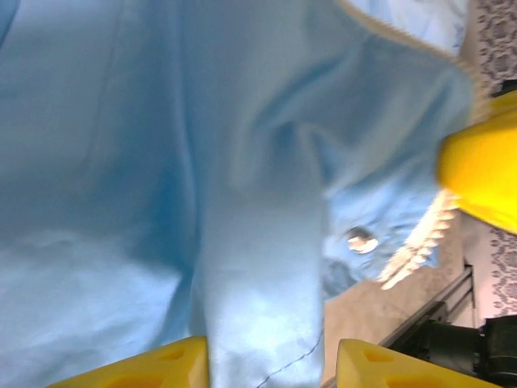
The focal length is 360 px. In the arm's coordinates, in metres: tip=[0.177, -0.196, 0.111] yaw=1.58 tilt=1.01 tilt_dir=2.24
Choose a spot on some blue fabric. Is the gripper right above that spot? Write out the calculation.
Blue fabric: pixel (161, 193)
Spot straight below the gripper: (109, 319)
Error right in the picture ≈ 0.016 m
Error up in the picture ≈ 0.054 m
Picture right, in the arm's axes = (cos(yaw), sin(yaw)) = (cos(1.58), sin(1.58)) = (-0.009, 1.000)
Picture up, in the arm's axes = (-sin(yaw), cos(yaw)) = (-1.000, -0.009)
Move = error right · picture right + error up · picture up = 0.016 · (-0.009, 1.000) + 0.054 · (-1.000, -0.009) = (-0.054, 0.016) m
Target = tip + move = (0.177, -0.196) + (-0.054, 0.016) = (0.123, -0.180) m
Distance to move = √((-0.054)² + 0.016²) = 0.056 m
Lined up (within 0.02 m)? 0.056 ≥ 0.02, so no
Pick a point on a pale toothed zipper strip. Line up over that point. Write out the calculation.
Pale toothed zipper strip: pixel (426, 234)
Spot straight below the gripper: (109, 319)
Error right in the picture ≈ 0.049 m
Error up in the picture ≈ 0.034 m
Picture right, in the arm's axes = (cos(yaw), sin(yaw)) = (cos(1.58), sin(1.58)) = (-0.009, 1.000)
Picture up, in the arm's axes = (-sin(yaw), cos(yaw)) = (-1.000, -0.009)
Move = error right · picture right + error up · picture up = 0.049 · (-0.009, 1.000) + 0.034 · (-1.000, -0.009) = (-0.034, 0.049) m
Target = tip + move = (0.177, -0.196) + (-0.034, 0.049) = (0.143, -0.147) m
Distance to move = √((-0.034)² + 0.049²) = 0.060 m
Lined up before moving (within 0.02 m)? 0.060 ≥ 0.02, so no
